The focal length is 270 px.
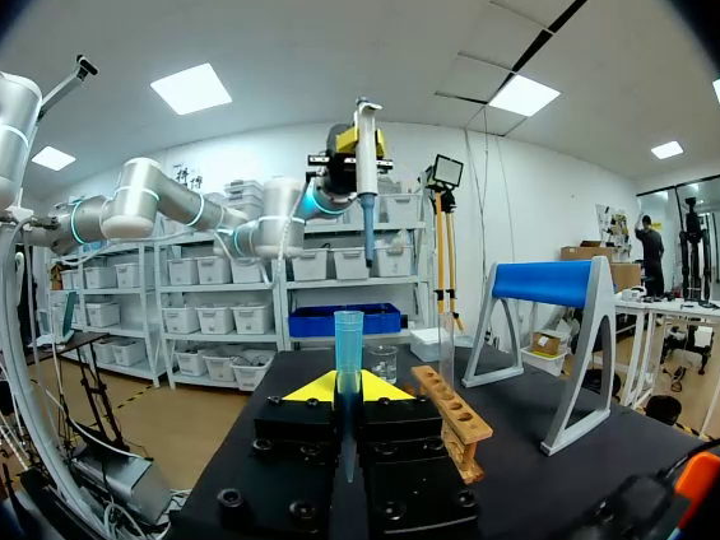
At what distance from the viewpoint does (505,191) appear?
2.75 meters

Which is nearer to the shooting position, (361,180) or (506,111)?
(361,180)

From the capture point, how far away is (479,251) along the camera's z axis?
2.69 m

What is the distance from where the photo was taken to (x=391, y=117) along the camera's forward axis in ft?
8.38

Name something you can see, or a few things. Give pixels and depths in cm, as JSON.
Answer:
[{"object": "slim blue tube", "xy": [345, 348], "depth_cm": 10.0}]

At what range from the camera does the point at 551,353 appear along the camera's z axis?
1.80 metres

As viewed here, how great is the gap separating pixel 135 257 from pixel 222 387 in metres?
1.77

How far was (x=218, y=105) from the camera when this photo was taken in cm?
192.5

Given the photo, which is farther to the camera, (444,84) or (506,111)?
(506,111)

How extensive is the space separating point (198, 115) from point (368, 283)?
7.676 feet

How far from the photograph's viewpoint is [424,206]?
82.81 inches

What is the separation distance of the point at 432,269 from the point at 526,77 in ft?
6.44

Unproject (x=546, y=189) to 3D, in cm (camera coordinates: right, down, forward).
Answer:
(247.3, -108.2, 282.5)

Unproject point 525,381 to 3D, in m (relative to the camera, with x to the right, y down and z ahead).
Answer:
(0.379, 0.249, 0.487)

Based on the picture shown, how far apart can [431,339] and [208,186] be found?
2.73 meters

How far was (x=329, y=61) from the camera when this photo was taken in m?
1.62

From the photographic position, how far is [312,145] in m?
2.56

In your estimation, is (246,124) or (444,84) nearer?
(444,84)
